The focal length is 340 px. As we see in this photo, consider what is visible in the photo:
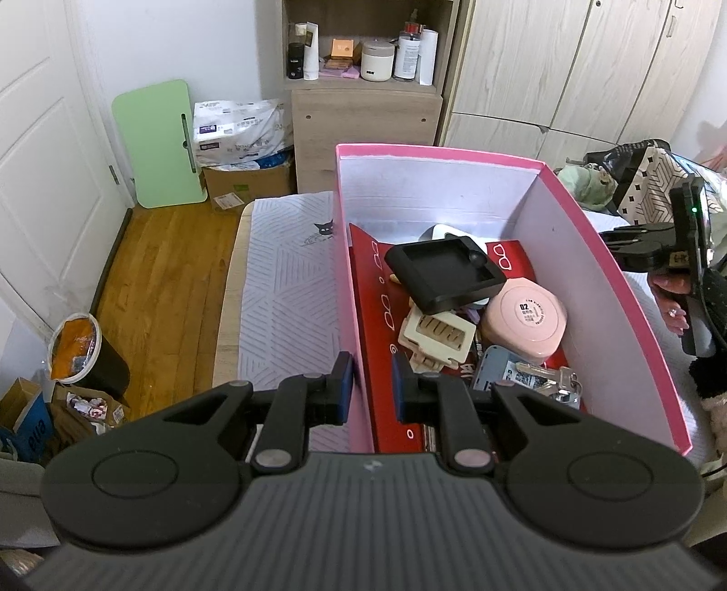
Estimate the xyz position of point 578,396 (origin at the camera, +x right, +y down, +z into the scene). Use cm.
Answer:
(16.9, 9.3, 22.9)

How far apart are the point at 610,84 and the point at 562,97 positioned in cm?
22.2

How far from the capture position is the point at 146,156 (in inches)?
45.65

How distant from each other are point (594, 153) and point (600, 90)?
0.277 meters

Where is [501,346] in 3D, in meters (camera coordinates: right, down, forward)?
(0.105, 0.050, 0.256)

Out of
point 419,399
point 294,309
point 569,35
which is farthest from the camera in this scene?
point 569,35

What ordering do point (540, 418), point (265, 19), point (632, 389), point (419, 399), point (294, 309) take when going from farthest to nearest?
point (265, 19) → point (294, 309) → point (632, 389) → point (419, 399) → point (540, 418)

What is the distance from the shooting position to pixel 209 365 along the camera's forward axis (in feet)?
3.122

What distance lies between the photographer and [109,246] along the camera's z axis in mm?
1129

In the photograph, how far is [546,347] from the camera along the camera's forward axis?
0.807 ft

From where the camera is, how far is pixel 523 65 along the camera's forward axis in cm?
78.0

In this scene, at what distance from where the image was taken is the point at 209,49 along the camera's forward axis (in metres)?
0.932

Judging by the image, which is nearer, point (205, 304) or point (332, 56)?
point (332, 56)

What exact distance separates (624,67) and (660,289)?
1060 mm

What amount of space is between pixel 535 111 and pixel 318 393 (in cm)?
114.9

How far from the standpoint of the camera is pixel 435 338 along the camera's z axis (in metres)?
0.240

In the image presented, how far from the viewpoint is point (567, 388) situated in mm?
230

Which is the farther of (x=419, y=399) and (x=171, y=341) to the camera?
(x=171, y=341)

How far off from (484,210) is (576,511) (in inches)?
12.58

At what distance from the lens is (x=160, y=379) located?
0.896 metres

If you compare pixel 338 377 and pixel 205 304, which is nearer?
pixel 338 377

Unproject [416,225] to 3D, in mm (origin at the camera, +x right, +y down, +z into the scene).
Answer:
(45, -57, 331)

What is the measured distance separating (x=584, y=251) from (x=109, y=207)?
161.7 centimetres
